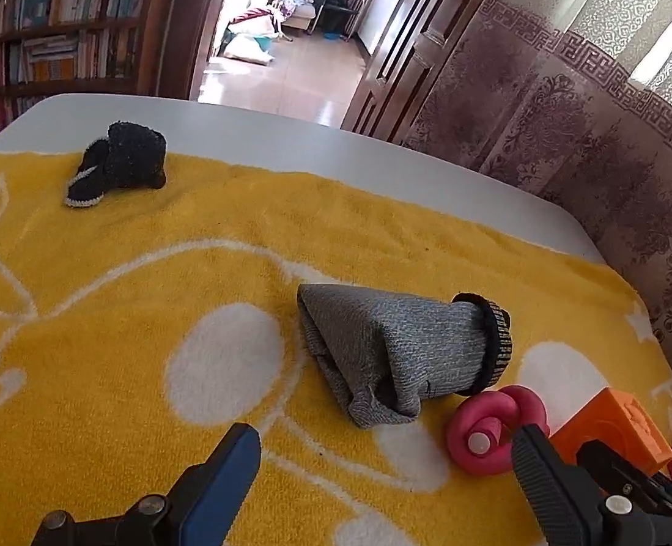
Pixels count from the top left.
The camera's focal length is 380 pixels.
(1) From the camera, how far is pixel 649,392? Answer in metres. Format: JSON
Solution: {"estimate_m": 0.260}
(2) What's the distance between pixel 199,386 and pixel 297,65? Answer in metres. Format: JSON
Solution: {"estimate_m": 3.178}
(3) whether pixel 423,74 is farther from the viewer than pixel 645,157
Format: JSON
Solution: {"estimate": true}
